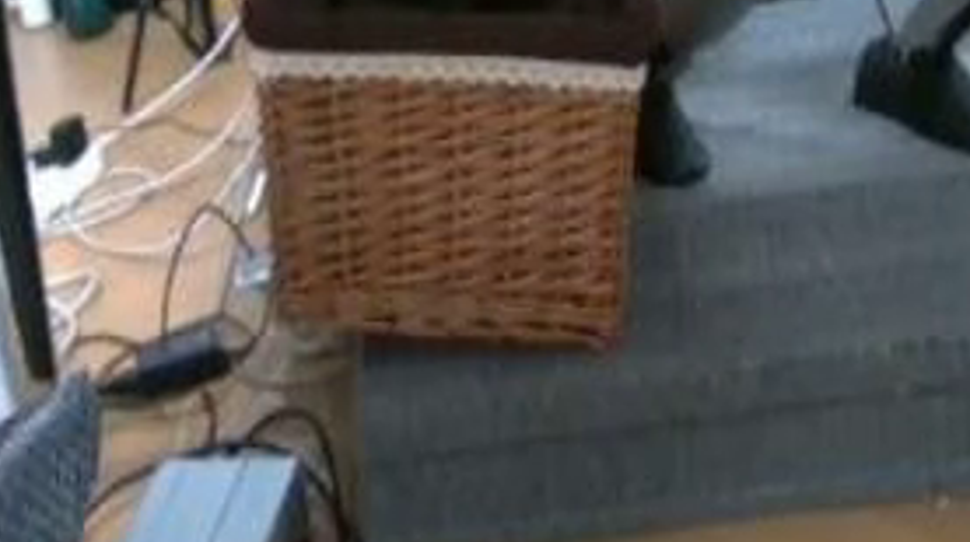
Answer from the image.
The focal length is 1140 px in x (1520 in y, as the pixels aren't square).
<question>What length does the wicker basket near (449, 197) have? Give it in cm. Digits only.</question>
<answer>29.2</answer>
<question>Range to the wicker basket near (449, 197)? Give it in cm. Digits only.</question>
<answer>91.8</answer>
